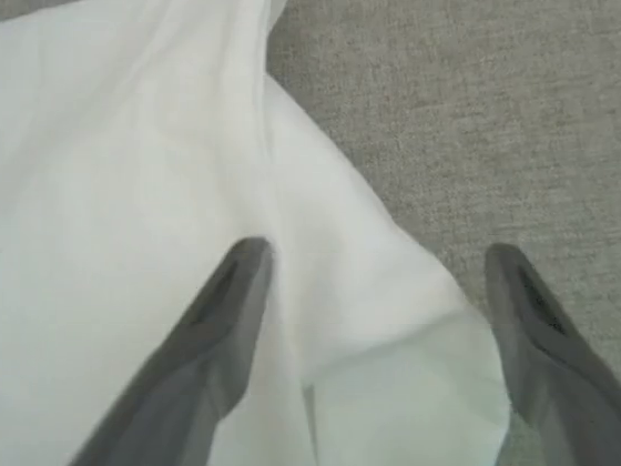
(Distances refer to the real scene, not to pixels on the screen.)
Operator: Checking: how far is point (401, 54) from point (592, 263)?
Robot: 74 millimetres
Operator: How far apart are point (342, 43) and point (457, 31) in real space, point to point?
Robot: 33 millimetres
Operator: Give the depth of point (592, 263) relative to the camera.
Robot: 120 millimetres
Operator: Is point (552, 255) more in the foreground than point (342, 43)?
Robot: yes
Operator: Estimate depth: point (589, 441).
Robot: 67 millimetres
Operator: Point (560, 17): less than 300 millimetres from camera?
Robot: yes
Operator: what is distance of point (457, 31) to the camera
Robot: 144 millimetres
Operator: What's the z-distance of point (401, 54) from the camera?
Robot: 147 millimetres
